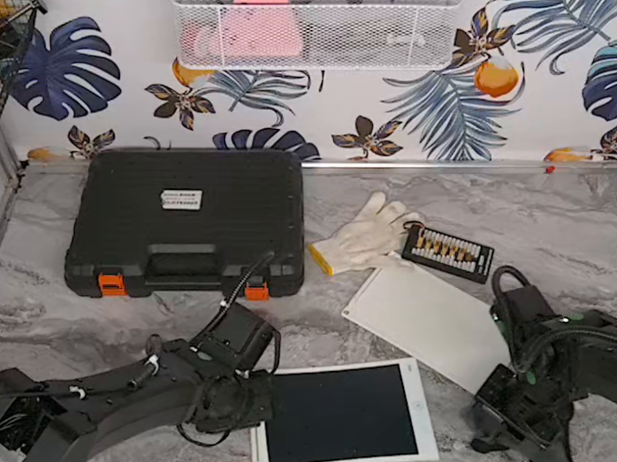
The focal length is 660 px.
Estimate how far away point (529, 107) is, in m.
1.186
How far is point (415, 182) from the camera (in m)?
1.227
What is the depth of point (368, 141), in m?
1.251
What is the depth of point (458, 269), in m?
1.073
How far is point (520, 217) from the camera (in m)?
1.170
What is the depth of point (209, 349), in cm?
74.3
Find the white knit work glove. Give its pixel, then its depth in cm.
(376, 231), 114.0 cm
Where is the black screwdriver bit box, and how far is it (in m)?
(469, 260), 1.088 m
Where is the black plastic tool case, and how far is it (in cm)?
(159, 223), 107.7 cm
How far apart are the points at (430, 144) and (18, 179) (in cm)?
78.7
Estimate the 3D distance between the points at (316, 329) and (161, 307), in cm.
25.0
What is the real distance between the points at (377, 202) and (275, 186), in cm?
19.2
